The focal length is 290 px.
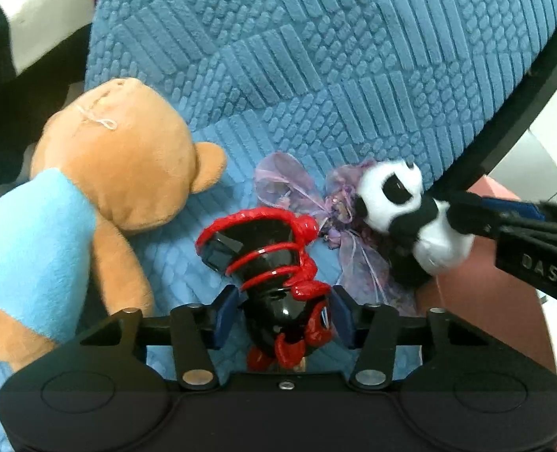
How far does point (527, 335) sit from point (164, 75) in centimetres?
33.3

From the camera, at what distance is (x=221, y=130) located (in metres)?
0.245

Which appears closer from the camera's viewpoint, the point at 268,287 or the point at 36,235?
the point at 36,235

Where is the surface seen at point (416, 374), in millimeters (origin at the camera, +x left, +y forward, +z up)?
(-32, 57, -35)

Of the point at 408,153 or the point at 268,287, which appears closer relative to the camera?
the point at 268,287

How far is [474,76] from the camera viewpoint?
146 millimetres

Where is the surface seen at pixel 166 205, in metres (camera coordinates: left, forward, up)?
(0.064, 0.161, 0.012)

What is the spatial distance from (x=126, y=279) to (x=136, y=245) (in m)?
0.046

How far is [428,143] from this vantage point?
19.2 centimetres

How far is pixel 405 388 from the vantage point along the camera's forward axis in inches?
2.10

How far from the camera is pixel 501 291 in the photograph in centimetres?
15.7

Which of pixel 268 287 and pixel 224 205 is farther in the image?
pixel 224 205

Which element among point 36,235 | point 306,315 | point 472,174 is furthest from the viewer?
point 472,174

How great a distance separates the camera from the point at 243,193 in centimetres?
23.0

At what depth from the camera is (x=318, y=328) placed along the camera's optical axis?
13.7cm

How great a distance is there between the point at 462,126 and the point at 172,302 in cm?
23.3

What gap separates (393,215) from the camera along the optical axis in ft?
0.561

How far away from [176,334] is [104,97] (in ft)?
0.454

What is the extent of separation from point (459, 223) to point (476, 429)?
13.3cm

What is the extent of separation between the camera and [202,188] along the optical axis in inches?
7.25

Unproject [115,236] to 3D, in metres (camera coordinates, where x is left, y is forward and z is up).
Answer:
(0.082, 0.133, -0.005)

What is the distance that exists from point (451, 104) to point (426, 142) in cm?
3.6

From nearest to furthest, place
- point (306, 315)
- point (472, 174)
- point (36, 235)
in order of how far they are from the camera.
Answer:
point (36, 235) < point (306, 315) < point (472, 174)
